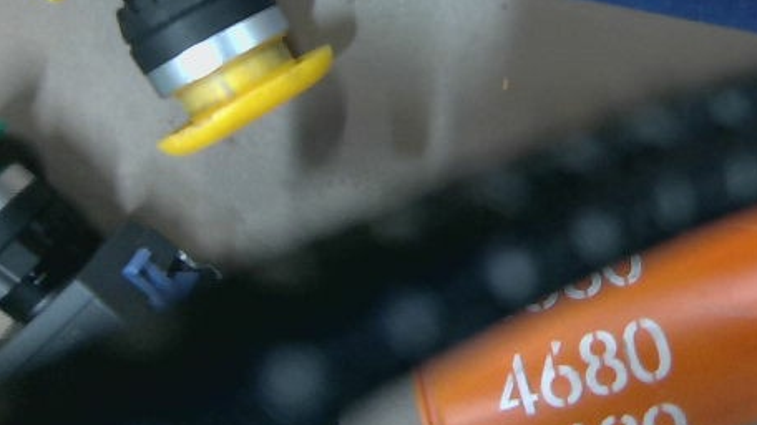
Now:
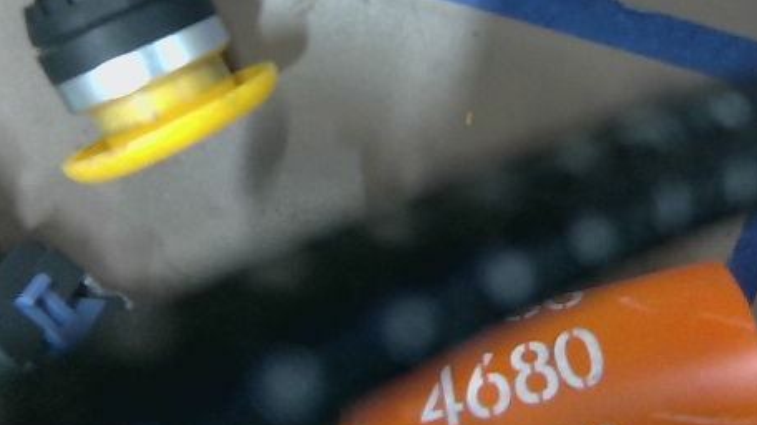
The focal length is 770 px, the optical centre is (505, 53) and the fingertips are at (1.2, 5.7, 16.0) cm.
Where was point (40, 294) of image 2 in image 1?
[143, 265]
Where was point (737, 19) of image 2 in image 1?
out of view
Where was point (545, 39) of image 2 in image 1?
[567, 6]
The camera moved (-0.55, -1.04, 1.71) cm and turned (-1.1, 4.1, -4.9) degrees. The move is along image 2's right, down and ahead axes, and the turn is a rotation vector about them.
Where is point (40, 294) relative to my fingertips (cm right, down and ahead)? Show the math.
In image 1: (143, 265)
Lens distortion: small
Corrected for the turn = (143, 265) rotated by (1.1, -4.1, 4.9) degrees = (58, 222)
Disparity in y = 222 − 294 = -72 px
Pixels from centre = 222 − 53 = 169 px
Depth = (focal length × move down − pixels from centre × move ahead) / disparity = (770 × (-1.04) − 169 × 1.71) / (-72) = (-800.8 − 288.99) / (-72) = -1089.79 / (-72) = 15.1 cm
Right of the camera = (x − centre x) × depth / focal length = (40 − 505) × 15.1 / 770 = -9.1 cm
Down from the camera = (y − centre y) × depth / focal length = (294 − 53) × 15.1 / 770 = 4.7 cm
Offset = (right, down, depth) − fingertips = (-9.1, 4.7, 15.1) − (1.2, 5.7, 16.0) = (-10.3, -1.0, -0.9) cm
Between the fingers? no
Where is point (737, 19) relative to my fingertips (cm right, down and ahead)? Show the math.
In image 1: out of view, so can't triangulate
Estimated depth ≈ 16.1 cm
Right of the camera = (x − centre x) × depth / focal length = (737 − 505) × 16.1 / 770 = 4.9 cm
Down from the camera = (y − centre y) × depth / focal length = (19 − 53) × 16.1 / 770 = -0.7 cm
Offset = (right, down, depth) − fingertips = (4.9, -0.7, 16.1) − (1.2, 5.7, 16.0) = (3.7, -6.4, 0.1) cm
Between the fingers? no
